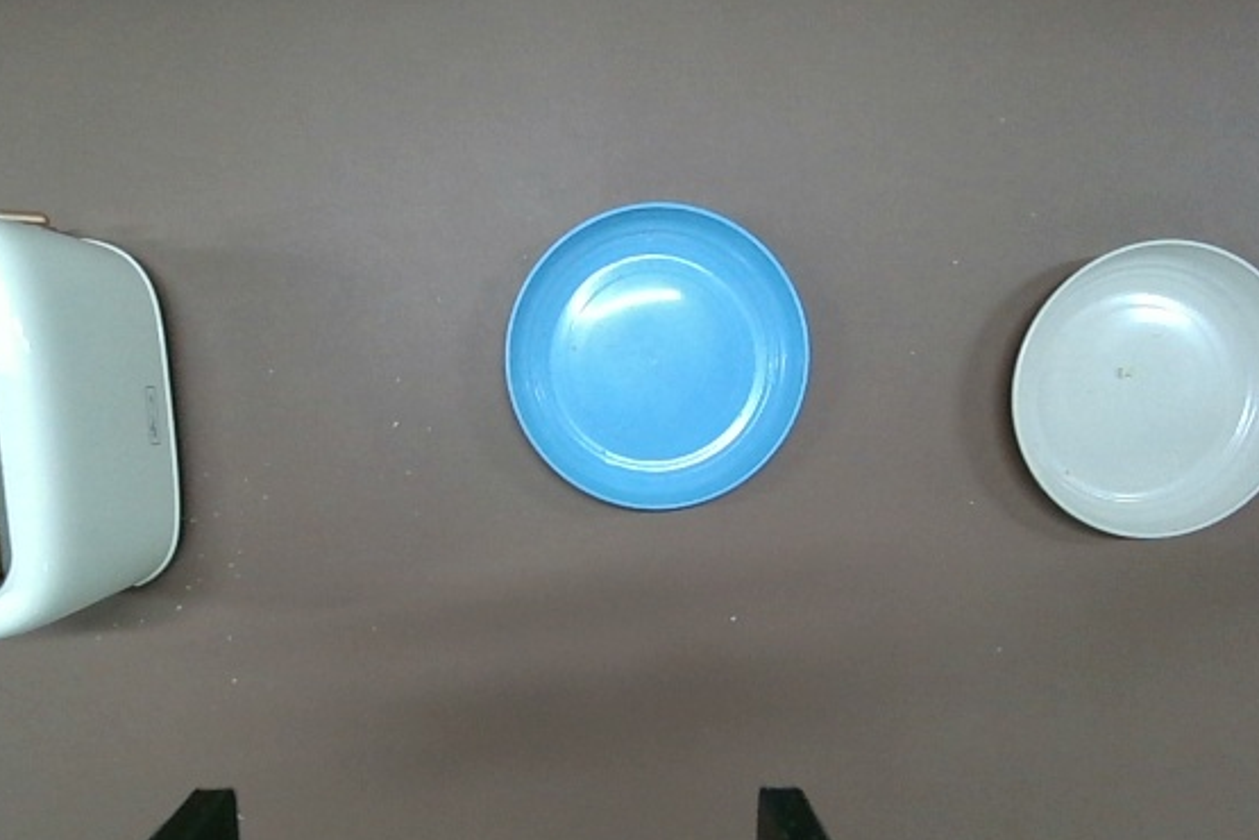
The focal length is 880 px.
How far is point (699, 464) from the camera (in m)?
0.59
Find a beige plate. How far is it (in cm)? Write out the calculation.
Pixel: (1144, 389)
Edges: (1142, 244), (1142, 539)
Size in pixels = 539 - 244 = 295 px
True size ≈ 19.7 cm
Depth = focal length · true size / size in pixels = 880 · 19.7 / 295 = 58.8 cm
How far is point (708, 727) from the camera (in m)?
0.63
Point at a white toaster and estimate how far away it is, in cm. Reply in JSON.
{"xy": [85, 441], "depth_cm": 47.4}
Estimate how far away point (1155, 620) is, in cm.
62.2
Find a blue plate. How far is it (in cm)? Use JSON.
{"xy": [661, 357], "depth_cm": 58.8}
